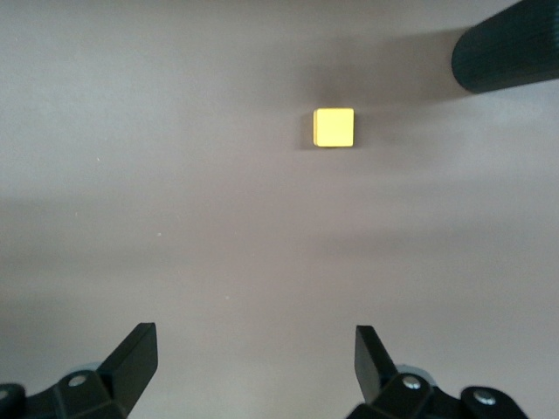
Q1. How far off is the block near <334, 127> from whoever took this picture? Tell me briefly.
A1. Somewhere near 0.455 m.

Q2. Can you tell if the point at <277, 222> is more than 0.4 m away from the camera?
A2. Yep

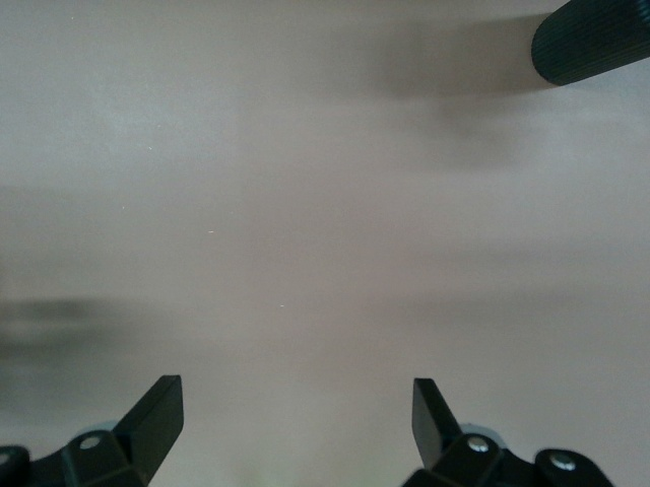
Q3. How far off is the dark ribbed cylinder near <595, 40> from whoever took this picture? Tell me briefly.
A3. Somewhere near 0.413 m.

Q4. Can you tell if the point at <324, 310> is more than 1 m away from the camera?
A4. Nope

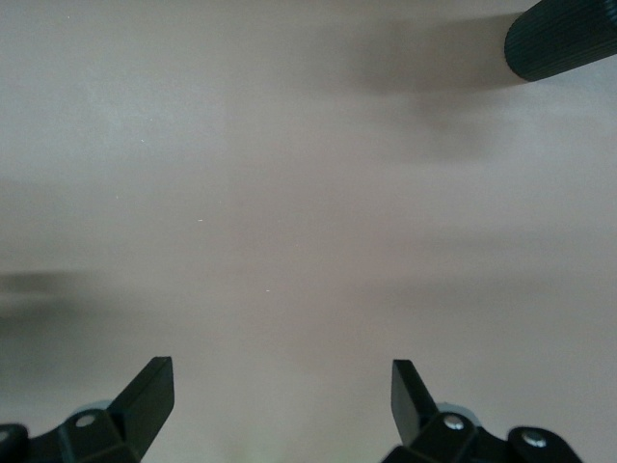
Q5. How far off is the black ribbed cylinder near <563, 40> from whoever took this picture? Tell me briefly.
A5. Somewhere near 0.417 m.

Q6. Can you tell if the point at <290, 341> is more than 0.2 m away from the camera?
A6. Yep

